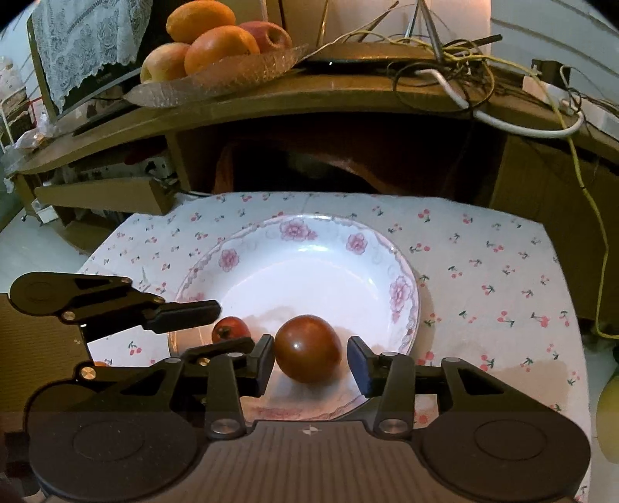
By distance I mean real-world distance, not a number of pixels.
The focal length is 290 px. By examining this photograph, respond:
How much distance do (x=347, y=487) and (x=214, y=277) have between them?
22.0cm

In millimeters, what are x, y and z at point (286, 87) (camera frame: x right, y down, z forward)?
(-27, -194, 254)

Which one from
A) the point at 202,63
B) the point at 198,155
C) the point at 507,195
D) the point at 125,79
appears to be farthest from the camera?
the point at 125,79

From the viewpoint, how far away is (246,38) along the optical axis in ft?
0.70

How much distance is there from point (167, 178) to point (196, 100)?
149 millimetres

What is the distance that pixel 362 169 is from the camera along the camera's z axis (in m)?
0.32

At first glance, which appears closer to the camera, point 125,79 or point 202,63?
point 202,63

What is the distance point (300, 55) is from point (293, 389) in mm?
333

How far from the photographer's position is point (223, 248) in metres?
0.24

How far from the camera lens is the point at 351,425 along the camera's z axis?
55mm

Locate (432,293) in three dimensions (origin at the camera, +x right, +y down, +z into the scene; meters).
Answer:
(0.096, 0.017, 0.215)

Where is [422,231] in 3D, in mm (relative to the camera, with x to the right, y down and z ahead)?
(104, -39, 256)

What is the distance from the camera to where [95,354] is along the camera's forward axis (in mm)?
214

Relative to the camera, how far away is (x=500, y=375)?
159 millimetres

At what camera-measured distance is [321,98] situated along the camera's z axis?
0.23 meters

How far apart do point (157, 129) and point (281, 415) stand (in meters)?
0.33

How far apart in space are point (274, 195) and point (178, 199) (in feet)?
0.50

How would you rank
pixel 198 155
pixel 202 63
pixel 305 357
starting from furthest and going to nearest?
pixel 198 155, pixel 202 63, pixel 305 357

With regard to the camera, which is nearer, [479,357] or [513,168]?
[479,357]

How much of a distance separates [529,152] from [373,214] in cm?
18.4

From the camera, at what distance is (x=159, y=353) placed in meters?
0.21

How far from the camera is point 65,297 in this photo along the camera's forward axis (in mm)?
114

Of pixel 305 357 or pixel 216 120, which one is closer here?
pixel 305 357
